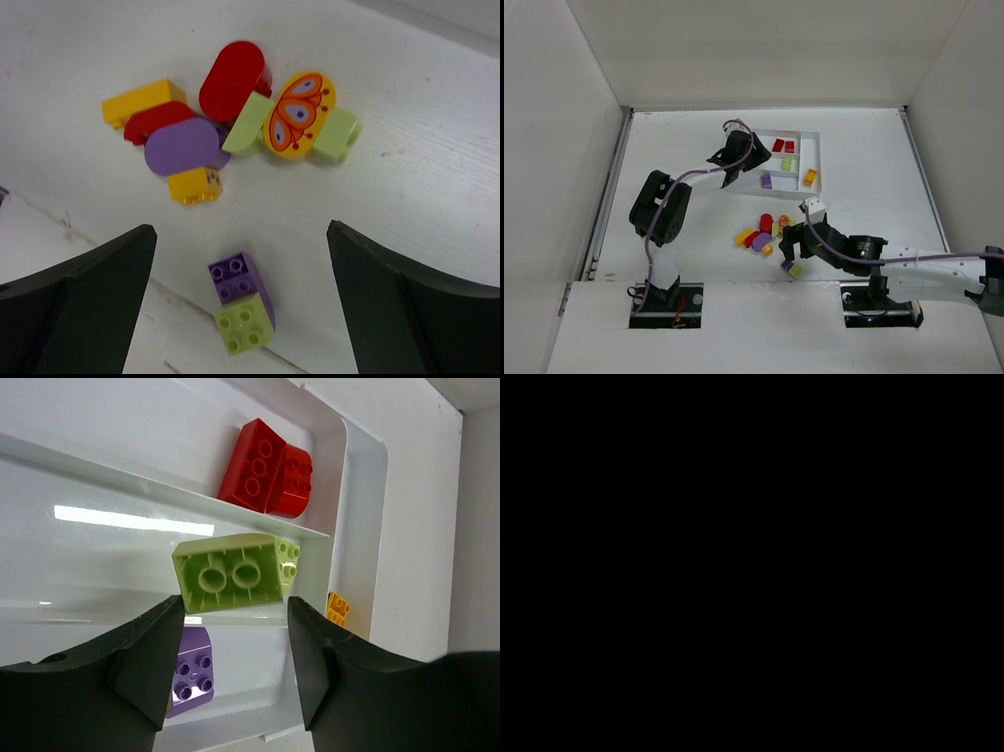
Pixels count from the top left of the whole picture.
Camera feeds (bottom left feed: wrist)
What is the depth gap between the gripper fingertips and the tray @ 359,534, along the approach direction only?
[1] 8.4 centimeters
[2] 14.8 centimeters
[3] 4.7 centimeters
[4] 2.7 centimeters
2
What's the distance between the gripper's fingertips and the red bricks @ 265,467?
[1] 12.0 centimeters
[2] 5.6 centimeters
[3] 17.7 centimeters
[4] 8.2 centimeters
1
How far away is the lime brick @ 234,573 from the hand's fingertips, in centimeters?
2.6 centimeters
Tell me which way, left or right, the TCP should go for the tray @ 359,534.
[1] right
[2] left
1
